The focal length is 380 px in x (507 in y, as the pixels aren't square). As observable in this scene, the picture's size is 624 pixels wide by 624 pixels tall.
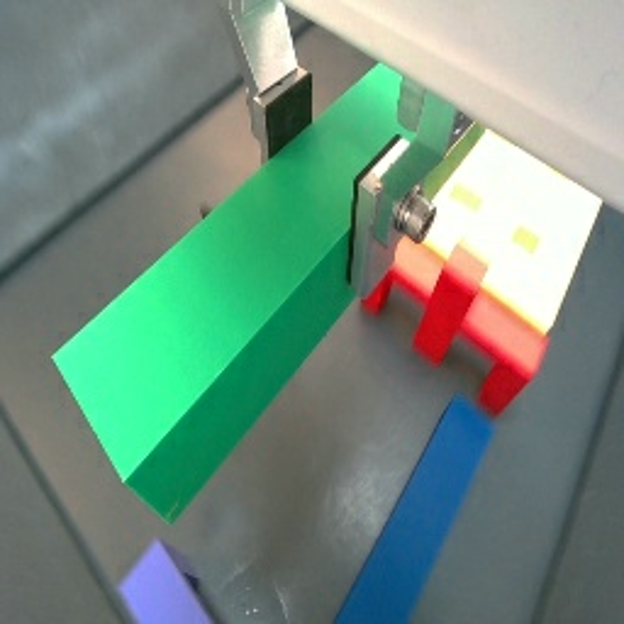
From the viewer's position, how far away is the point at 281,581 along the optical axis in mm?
300

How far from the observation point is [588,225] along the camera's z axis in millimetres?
387

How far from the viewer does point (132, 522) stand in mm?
315

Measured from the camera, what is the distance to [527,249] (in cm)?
37.1

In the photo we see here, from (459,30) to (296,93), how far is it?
0.093m

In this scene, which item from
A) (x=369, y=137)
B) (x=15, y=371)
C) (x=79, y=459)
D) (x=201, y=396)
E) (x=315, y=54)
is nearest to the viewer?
(x=201, y=396)

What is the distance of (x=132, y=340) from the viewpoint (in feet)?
0.370

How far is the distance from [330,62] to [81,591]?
1.903 feet

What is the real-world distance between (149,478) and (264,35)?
0.112 metres

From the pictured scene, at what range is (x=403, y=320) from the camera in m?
0.401

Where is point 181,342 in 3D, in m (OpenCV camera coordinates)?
(-0.036, 0.007, 0.112)

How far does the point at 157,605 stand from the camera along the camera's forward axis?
0.233 meters

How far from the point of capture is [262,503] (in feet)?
1.062

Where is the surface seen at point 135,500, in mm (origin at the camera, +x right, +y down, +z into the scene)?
(-145, 121, 322)

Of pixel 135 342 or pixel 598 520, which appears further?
pixel 598 520

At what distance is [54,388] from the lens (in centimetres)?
36.1

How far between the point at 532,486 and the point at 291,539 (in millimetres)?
216

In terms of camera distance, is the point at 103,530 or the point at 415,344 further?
the point at 415,344

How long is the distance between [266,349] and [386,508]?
247 mm

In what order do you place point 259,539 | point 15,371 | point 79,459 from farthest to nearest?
point 15,371 > point 79,459 > point 259,539

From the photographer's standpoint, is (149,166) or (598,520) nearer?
(598,520)

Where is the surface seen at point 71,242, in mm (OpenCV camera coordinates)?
(-268, -60, 433)

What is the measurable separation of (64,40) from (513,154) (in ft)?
1.711
